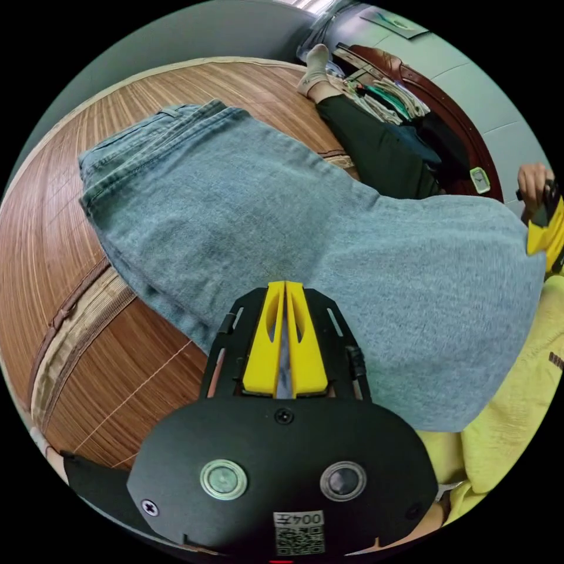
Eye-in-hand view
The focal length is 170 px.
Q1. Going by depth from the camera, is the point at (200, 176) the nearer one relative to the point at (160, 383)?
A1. no

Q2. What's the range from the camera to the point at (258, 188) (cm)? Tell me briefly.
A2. Somewhere near 17.3 centimeters.

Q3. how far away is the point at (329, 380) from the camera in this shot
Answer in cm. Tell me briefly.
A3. I'd say 6.3 centimeters.

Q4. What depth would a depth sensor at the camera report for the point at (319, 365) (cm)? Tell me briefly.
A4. It's roughly 6.9 centimeters from the lens.

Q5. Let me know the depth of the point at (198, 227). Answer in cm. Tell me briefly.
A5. It's 14.4 centimeters away.

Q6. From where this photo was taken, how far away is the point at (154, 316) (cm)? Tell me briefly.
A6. The depth is 13.7 centimeters.

